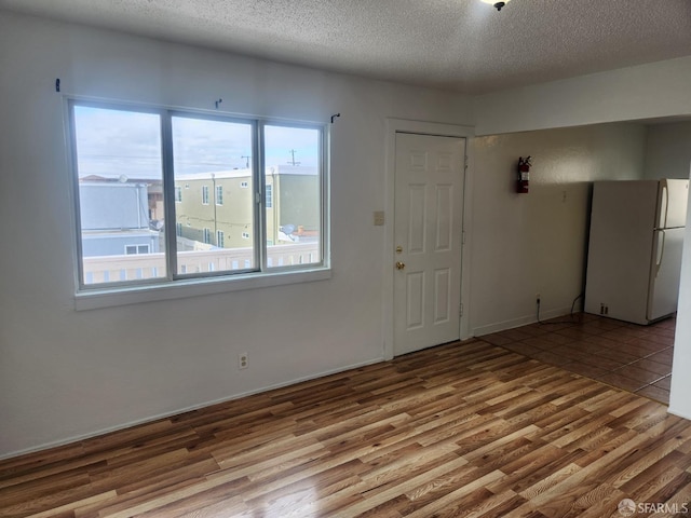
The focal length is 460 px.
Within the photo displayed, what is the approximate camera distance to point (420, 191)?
4043mm

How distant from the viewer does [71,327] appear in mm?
2621

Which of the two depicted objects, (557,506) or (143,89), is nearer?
(557,506)

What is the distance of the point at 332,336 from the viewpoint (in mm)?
3668

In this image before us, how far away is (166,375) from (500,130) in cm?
337

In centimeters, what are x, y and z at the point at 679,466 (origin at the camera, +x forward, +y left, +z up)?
(245, -180, -112)

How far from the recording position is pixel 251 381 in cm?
332

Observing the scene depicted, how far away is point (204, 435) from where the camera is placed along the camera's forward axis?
278 cm

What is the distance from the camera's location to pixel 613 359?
403cm

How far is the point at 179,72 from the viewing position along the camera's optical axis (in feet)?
9.23

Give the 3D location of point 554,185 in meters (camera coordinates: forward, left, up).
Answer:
(5.12, -2.35, 0.83)

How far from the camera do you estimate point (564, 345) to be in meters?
4.41

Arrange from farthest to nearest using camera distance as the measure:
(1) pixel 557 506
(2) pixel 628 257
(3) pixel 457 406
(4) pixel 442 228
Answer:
(2) pixel 628 257, (4) pixel 442 228, (3) pixel 457 406, (1) pixel 557 506

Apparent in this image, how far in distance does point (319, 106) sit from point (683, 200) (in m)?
4.45

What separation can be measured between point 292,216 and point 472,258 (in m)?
1.99

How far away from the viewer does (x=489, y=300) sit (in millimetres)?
4734

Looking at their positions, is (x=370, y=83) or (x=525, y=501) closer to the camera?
(x=525, y=501)

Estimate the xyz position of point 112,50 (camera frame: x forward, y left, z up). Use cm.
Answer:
(259, 132, 119)

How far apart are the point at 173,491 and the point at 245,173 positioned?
6.56 feet

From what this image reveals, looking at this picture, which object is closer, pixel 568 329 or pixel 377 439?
pixel 377 439

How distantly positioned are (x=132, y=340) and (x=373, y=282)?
1892mm

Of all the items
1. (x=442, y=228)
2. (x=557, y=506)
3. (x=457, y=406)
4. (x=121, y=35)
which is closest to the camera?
(x=557, y=506)

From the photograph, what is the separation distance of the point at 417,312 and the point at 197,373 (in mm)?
2031
